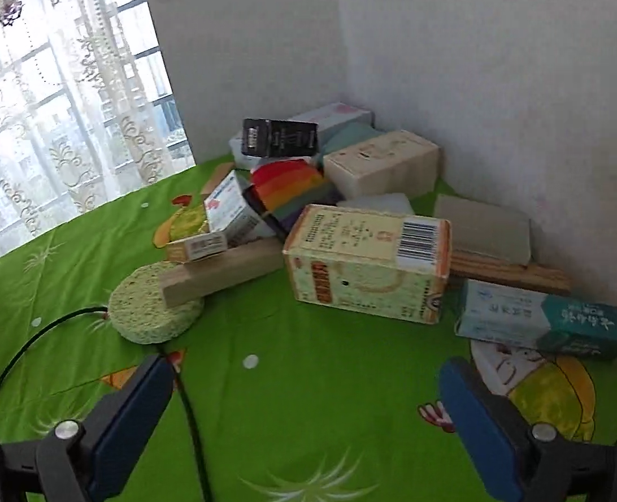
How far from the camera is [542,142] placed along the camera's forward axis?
204 mm

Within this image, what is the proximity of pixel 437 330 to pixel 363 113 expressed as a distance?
0.992 feet

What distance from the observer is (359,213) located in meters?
0.231

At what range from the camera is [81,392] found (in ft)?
0.673

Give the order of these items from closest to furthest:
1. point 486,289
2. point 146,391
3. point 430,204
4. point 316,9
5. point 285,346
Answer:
point 146,391
point 486,289
point 285,346
point 430,204
point 316,9

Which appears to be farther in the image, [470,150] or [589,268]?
[470,150]

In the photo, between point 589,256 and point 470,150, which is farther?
point 470,150

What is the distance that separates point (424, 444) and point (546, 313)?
10.9 centimetres

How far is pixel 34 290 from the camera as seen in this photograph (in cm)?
30.0

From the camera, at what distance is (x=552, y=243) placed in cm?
22.7

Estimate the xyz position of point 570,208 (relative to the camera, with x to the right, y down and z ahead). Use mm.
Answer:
(190, -33, 198)

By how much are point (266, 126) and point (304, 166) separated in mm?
75

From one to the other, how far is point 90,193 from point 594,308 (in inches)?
36.49

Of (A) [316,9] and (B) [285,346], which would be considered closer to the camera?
(B) [285,346]

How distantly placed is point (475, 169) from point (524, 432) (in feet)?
0.903

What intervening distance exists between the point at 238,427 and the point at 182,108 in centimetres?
36.1

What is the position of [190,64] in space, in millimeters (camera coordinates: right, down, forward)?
(-139, -222, 352)

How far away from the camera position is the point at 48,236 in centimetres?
38.1

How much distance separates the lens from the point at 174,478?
0.160 meters

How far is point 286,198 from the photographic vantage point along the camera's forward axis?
0.255 metres

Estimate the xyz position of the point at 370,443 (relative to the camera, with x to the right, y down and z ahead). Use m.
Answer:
(0.034, 0.105, 0.168)

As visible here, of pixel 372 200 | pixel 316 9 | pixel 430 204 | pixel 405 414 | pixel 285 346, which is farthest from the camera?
pixel 316 9

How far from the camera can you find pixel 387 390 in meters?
0.190
